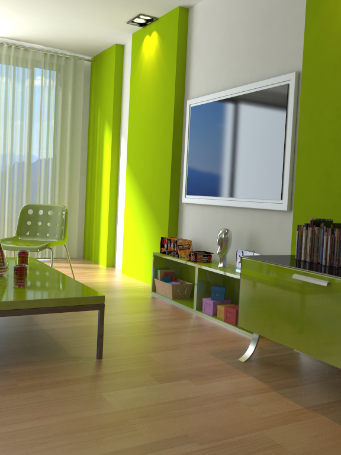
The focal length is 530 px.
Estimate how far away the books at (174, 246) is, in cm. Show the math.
Edge pixels: (160, 244), (192, 249)
True span: about 28.3 cm
Apparent span = sqrt((192 - 160)^2 + (249 - 244)^2) = 32 px
Depth = focal length * true span / apparent span = 530 * 28.3 / 32 = 468.7 cm
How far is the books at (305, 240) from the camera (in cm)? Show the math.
Edge pixels: (307, 224), (304, 260)
True span: about 20.3 cm
Apparent span = sqrt((307 - 304)^2 + (260 - 224)^2) = 36 px
Depth = focal length * true span / apparent span = 530 * 20.3 / 36 = 298.9 cm
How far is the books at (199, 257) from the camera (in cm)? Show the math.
Edge pixels: (187, 256), (212, 256)
True span: about 19.6 cm
Apparent span = 212 - 187 = 25 px
Depth = focal length * true span / apparent span = 530 * 19.6 / 25 = 415.5 cm
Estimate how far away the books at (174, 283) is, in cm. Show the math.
Edge pixels: (167, 283), (183, 283)
True span: about 14.2 cm
Apparent span = 183 - 167 = 16 px
Depth = focal length * true span / apparent span = 530 * 14.2 / 16 = 470.4 cm
